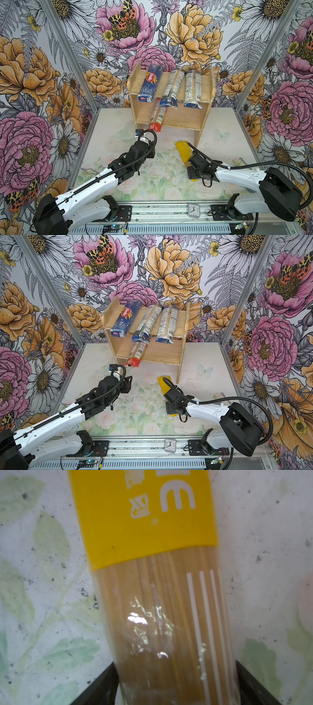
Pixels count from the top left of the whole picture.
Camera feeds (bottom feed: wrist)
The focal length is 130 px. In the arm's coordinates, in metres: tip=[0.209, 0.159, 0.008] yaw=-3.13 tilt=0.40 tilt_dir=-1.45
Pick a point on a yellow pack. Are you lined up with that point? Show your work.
Yellow pack: at (141, 527)
Spot straight below the gripper: (173, 666)
Error right in the image ≈ -0.012 m
Error up in the image ≈ 0.079 m
Image right, in the arm's axes = (cos(yaw), sin(yaw)) = (cos(-3.13), sin(-3.13)) = (-1.000, -0.012)
Image up, in the arm's axes = (-sin(yaw), cos(yaw)) = (0.012, -1.000)
Move = error right × image right + error up × image up = -0.012 × (-1.000, -0.012) + 0.079 × (0.012, -1.000) = (0.013, -0.079) m
New position = tip + move = (0.209, 0.159) + (0.013, -0.079) = (0.222, 0.080) m
Distance to move = √(0.013² + (-0.079)²) = 0.080 m
Lined up (within 0.02 m)? 0.080 ≥ 0.02, so no
